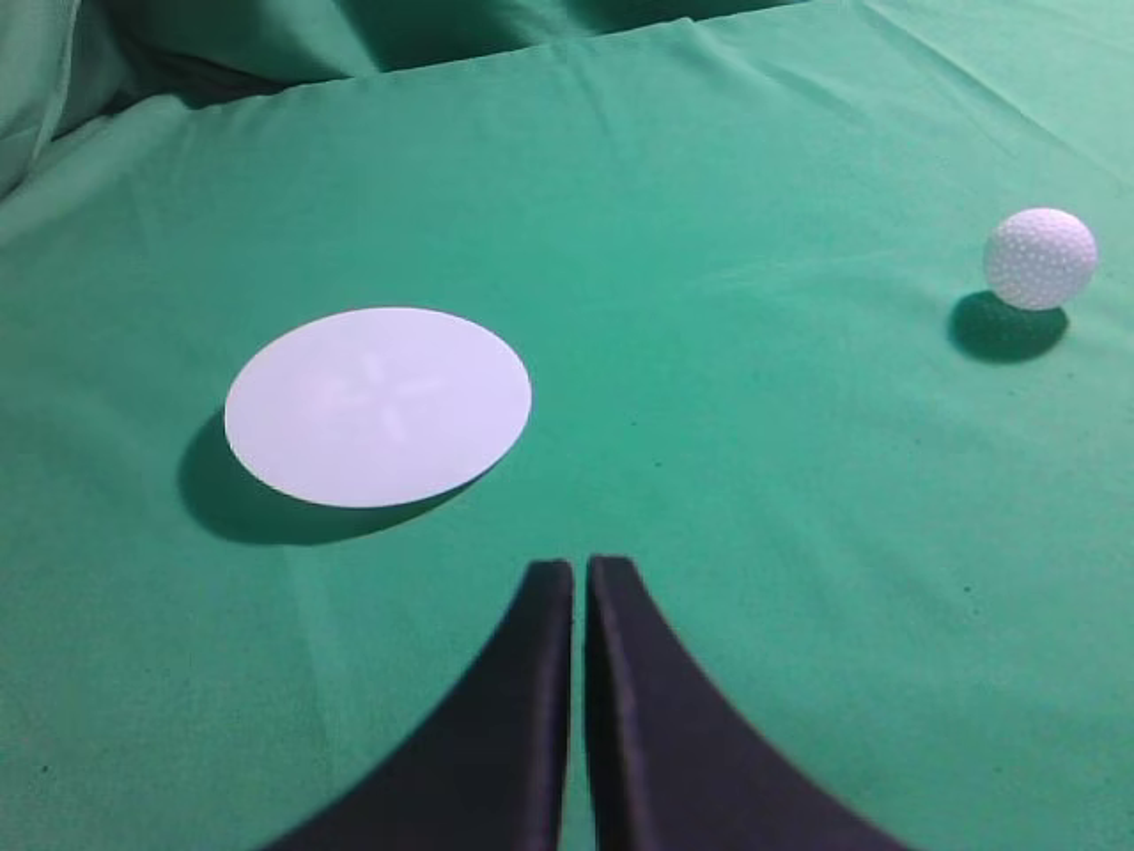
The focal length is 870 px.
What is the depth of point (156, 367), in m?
0.390
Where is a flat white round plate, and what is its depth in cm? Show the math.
Pixel: (376, 405)
Edge pixels: (224, 418), (529, 396)
Size in pixels = sqrt((529 - 224)**2 + (418 - 396)**2) = 306 px
Physical size ~ 11.7 cm
Depth = focal length * physical size / size in pixels = 870 * 11.7 / 306 = 33.3 cm
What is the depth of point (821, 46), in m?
0.601
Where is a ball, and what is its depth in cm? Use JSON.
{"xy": [1039, 259], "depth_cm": 33.1}
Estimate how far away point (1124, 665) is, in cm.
23.8
